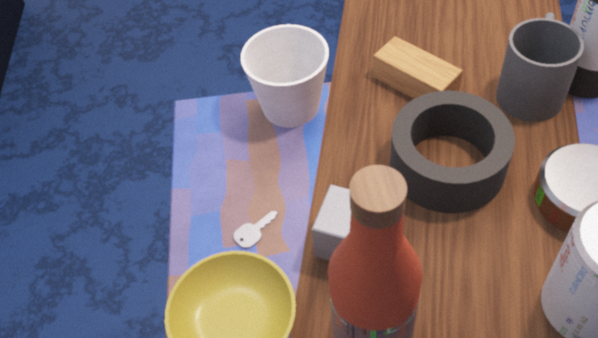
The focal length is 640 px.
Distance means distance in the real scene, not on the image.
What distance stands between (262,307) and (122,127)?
4.209ft

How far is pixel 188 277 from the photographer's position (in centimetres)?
54.8

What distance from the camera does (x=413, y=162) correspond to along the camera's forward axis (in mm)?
570

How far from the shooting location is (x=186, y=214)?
61.4 centimetres

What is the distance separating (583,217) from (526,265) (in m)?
0.113

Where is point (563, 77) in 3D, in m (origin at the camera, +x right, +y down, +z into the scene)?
(0.249, -0.087, 0.601)

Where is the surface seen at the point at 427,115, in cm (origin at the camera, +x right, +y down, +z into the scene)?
(12.3, -5.2, 61.5)

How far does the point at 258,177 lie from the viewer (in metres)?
0.634

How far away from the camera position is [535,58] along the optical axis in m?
0.665

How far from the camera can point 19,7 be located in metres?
2.031

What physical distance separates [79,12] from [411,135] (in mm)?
1711

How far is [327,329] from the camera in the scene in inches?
21.02

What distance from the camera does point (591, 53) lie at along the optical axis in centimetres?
61.7

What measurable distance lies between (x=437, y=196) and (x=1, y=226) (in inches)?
51.41

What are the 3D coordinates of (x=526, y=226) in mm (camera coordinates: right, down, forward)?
(205, 51, 578)

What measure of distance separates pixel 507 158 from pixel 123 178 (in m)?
1.228

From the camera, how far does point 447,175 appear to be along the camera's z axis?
0.559 m
